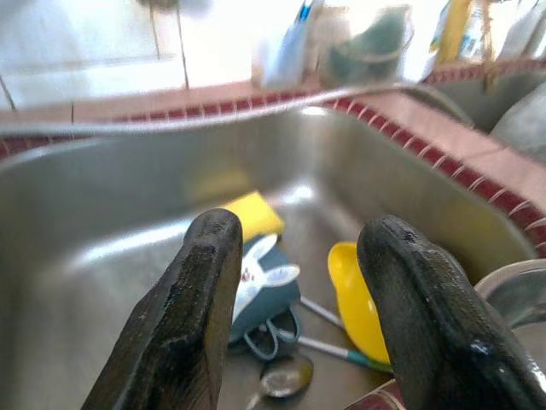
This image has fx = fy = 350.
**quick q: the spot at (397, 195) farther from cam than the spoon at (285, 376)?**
Yes.

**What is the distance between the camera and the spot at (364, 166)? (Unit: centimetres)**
That's 39.7 cm.

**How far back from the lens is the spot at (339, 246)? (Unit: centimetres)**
I'd say 34.6 cm.

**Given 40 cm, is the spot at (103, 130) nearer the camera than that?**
Yes.

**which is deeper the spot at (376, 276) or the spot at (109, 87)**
The spot at (109, 87) is deeper.

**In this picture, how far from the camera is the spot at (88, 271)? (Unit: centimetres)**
Estimated at 36.8 cm.

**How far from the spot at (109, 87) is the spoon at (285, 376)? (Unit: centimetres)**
It's about 35.7 cm.

